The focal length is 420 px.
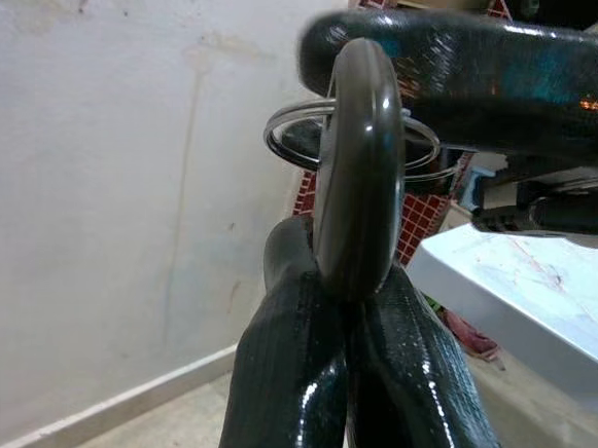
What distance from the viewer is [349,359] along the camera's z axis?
0.213ft

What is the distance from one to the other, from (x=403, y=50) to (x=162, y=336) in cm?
93.5

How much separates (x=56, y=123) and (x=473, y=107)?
1.994ft

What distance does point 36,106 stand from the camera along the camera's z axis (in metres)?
0.532

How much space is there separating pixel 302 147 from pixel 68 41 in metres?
0.549

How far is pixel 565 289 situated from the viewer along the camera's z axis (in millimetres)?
442

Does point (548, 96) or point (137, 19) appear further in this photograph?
point (137, 19)

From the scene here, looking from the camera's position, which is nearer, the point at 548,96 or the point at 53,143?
the point at 548,96

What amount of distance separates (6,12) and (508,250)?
0.639m

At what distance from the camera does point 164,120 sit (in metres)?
0.671

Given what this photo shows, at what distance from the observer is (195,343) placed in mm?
1006

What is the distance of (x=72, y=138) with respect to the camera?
58.2 centimetres

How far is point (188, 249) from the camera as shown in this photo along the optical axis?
0.849 meters

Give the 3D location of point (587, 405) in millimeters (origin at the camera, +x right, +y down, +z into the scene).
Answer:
(253, 159, 360)

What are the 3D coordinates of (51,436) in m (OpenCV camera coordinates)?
(-0.485, 0.418, 0.818)

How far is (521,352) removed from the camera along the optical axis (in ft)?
1.278

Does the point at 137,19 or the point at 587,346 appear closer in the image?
the point at 587,346
